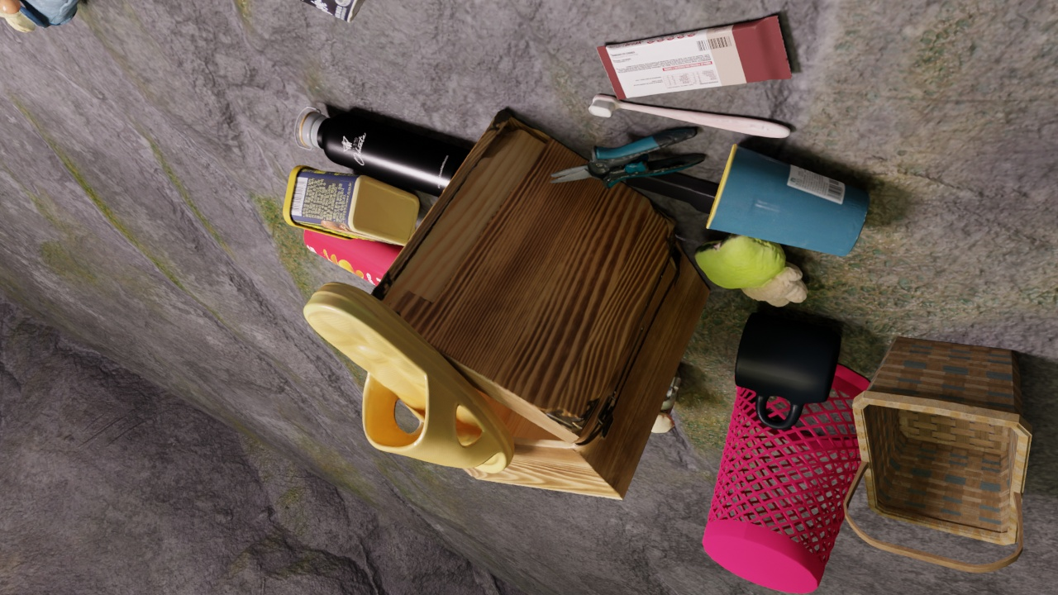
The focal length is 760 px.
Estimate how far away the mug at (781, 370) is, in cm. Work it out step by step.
Edges: (794, 318), (771, 428)
Real size parallel to the image plane ≈ 12.3 cm
Size in the image = √((794 - 771)² + (428 - 318)²) = 112 px
Distance from the camera = focal length × real size / size in the image = 760 × 12.3 / 112 = 83.5 cm
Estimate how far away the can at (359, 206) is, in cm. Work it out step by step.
Edges: (285, 194), (418, 218)
Real size parallel to the image plane ≈ 16.8 cm
Size in the image = √((418 - 285)² + (218 - 194)²) = 135 px
Distance from the camera = focal length × real size / size in the image = 760 × 16.8 / 135 = 94.6 cm
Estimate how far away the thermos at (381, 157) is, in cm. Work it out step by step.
Edges: (297, 120), (453, 175)
Real size parallel to the image plane ≈ 19.2 cm
Size in the image = √((453 - 297)² + (175 - 120)²) = 165 px
Distance from the camera = focal length × real size / size in the image = 760 × 19.2 / 165 = 88.4 cm
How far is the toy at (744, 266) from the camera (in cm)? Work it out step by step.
Edges: (694, 253), (807, 289)
Real size parallel to the image plane ≈ 12.0 cm
Size in the image = √((807 - 694)² + (289 - 253)²) = 119 px
Distance from the camera = focal length × real size / size in the image = 760 × 12.0 / 119 = 76.6 cm
